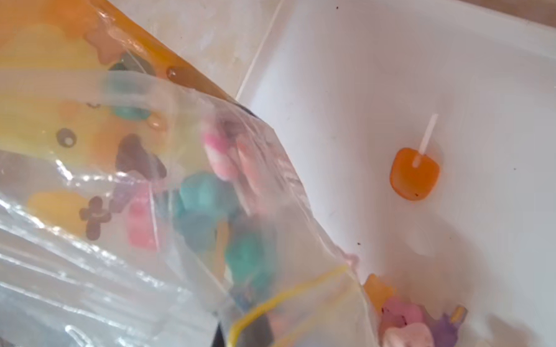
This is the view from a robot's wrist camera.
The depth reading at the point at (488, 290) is 20 centimeters.
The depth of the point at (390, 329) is 20 centimeters.
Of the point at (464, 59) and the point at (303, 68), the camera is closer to the point at (464, 59).
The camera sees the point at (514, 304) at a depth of 19 centimeters.
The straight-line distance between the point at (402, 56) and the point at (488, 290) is 11 centimeters.
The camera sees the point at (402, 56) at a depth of 22 centimeters.
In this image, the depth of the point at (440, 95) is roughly 21 centimeters.
